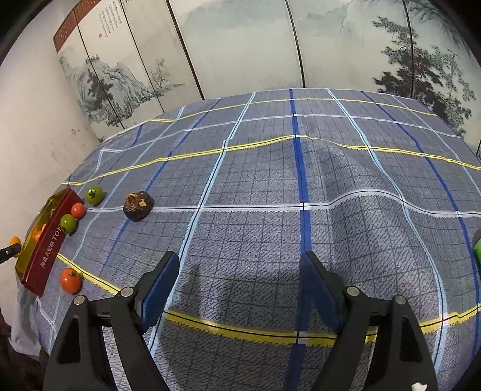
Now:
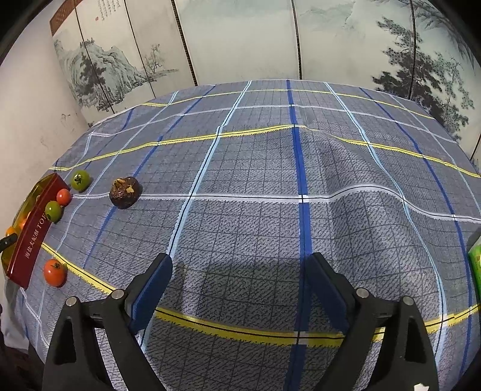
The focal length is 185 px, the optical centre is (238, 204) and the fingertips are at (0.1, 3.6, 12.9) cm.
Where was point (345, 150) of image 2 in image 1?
[344, 157]
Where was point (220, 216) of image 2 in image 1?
[226, 225]
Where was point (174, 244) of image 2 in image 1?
[184, 253]
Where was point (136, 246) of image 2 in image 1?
[149, 255]
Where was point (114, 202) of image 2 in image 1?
[128, 215]
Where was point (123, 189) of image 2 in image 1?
[136, 203]
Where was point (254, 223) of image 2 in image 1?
[258, 231]
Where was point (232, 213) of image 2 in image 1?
[237, 222]
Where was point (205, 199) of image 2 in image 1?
[212, 211]
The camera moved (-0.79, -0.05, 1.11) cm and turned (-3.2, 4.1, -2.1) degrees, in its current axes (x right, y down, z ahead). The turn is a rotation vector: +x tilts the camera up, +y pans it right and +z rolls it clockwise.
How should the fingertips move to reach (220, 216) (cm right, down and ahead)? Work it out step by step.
Same point in image 1: (226, 225)
Lens distortion: small
Corrected for the turn = (226, 225) rotated by (3.2, -4.1, 2.1) degrees = (212, 214)
Parallax in x = 212 − 220 = -8 px, too small to triangulate
Depth ≈ 15.4 cm
Right of the camera = (x − centre x) × depth ÷ focal length = (220 − 238) × 15.4 ÷ 185 = -1.5 cm
Down from the camera = (y − centre y) × depth ÷ focal length = (216 − 204) × 15.4 ÷ 185 = 1.0 cm
Offset = (right, down, depth) − fingertips = (-1.5, 1.0, 15.4) − (0.1, 3.6, 12.9) = (-1.6, -2.6, 2.5) cm
Is that point where the fingertips would close? no
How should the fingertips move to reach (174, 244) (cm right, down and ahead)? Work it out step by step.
Same point in image 1: (184, 253)
Lens distortion: small
Corrected for the turn = (184, 253) rotated by (3.2, -4.1, 2.1) degrees = (169, 241)
Parallax in x = 169 − 174 = -5 px, too small to triangulate
Depth ≈ 14.3 cm
Right of the camera ≈ -5.3 cm
Down from the camera ≈ 3.3 cm
Offset = (right, down, depth) − fingertips = (-5.3, 3.3, 14.3) − (0.1, 3.6, 12.9) = (-5.4, -0.3, 1.4) cm
Is that point where the fingertips would close? no
